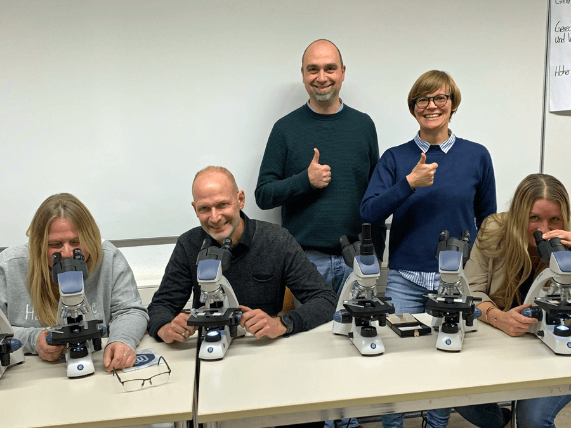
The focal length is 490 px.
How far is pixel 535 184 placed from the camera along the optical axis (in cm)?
200

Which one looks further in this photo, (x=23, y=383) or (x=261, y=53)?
(x=261, y=53)

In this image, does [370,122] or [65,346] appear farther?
[370,122]

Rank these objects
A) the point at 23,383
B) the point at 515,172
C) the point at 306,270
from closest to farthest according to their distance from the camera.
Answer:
the point at 23,383, the point at 306,270, the point at 515,172

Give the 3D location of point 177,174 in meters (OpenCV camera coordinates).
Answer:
(-0.65, -0.24, 2.95)

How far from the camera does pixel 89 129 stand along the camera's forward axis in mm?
2817

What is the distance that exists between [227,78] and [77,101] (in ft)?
2.84

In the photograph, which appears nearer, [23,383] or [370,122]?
[23,383]

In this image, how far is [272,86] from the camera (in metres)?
2.96

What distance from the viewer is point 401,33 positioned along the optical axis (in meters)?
3.04

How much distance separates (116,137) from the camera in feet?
9.34

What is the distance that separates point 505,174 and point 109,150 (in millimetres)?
2528

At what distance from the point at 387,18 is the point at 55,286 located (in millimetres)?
2379

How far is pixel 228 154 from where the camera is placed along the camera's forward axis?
2.98 metres

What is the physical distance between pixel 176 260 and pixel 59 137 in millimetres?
1208

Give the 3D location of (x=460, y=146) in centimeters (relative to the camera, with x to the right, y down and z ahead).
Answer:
(87, -33, 247)

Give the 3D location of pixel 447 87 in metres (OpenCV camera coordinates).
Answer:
(0.78, -0.61, 2.39)

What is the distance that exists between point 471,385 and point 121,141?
2230 millimetres

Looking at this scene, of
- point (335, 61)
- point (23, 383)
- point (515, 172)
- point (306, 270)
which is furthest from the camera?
point (515, 172)

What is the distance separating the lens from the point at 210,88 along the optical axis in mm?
2894

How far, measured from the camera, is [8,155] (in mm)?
2755

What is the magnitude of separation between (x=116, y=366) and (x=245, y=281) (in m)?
0.66

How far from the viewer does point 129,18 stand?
109 inches
